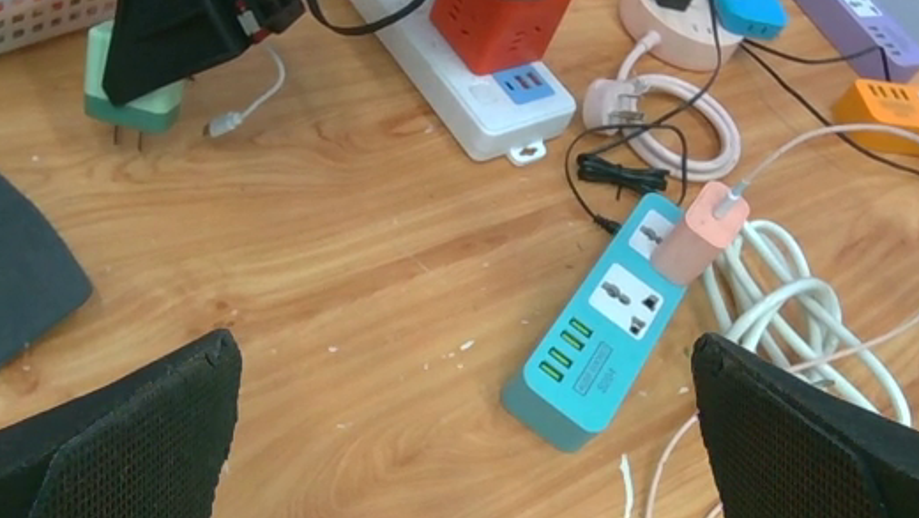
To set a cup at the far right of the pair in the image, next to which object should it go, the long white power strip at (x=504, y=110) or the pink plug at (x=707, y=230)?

The pink plug

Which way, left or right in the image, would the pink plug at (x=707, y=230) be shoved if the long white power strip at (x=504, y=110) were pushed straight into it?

Right

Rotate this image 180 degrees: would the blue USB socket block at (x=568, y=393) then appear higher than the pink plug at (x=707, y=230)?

Yes

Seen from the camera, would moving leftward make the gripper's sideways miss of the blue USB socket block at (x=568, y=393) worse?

Yes

